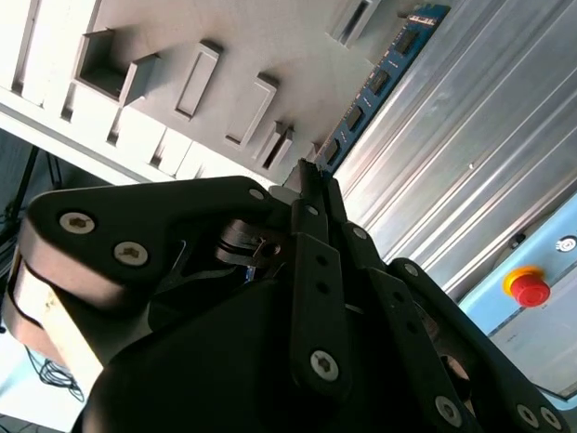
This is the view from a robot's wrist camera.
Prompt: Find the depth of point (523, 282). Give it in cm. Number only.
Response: 32.3

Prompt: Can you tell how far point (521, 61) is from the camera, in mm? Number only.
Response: 273

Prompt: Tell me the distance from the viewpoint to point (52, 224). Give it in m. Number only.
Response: 0.072

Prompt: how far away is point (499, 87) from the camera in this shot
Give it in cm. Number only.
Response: 28.3

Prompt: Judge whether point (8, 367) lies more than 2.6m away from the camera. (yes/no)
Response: no

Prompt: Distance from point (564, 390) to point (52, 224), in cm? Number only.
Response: 55.1

